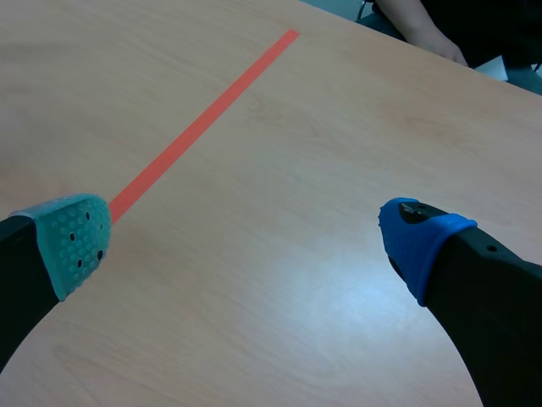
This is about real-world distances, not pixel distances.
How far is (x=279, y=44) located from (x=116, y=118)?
0.27 meters

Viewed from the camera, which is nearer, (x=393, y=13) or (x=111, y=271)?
(x=111, y=271)

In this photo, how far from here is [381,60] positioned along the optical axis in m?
0.53

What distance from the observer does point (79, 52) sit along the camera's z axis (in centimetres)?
46.0

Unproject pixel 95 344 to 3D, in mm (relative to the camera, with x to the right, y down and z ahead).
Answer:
(-147, 116, 266)

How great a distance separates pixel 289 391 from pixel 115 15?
1.892ft

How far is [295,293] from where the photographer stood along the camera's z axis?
308 millimetres

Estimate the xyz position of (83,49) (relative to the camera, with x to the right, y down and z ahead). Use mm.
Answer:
(-274, -216, 464)

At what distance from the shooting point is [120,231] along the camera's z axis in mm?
321

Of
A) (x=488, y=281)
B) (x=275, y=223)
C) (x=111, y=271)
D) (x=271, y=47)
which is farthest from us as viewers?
(x=271, y=47)

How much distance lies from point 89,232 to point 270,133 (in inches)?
12.99

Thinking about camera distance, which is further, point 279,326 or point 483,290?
point 279,326

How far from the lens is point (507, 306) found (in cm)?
6.5

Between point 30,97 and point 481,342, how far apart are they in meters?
0.51

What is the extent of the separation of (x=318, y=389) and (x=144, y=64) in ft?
1.48

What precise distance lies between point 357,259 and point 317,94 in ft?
0.81

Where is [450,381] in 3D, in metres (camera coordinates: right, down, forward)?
(0.149, 0.154, 0.280)

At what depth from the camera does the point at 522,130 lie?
1.544ft

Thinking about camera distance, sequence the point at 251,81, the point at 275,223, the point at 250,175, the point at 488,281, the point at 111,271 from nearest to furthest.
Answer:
the point at 488,281 < the point at 111,271 < the point at 275,223 < the point at 250,175 < the point at 251,81

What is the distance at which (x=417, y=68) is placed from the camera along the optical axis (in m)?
0.52

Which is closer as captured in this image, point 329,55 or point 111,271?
point 111,271

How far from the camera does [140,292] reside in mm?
293

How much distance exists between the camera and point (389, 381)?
27.5cm
